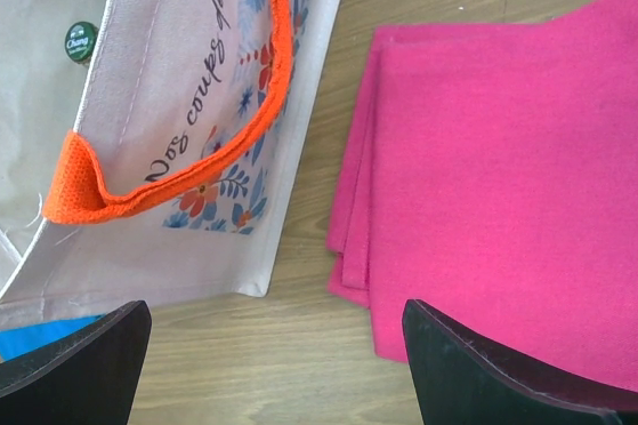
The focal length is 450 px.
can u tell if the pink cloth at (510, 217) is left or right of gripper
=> right
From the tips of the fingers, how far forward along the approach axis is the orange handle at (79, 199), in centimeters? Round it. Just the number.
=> 6
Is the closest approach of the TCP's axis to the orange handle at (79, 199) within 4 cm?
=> No.
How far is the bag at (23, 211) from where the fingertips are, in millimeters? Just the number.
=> 270
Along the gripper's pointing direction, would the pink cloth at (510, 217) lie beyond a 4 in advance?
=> Yes.
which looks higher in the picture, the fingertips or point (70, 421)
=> The fingertips.
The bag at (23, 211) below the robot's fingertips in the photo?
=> No.
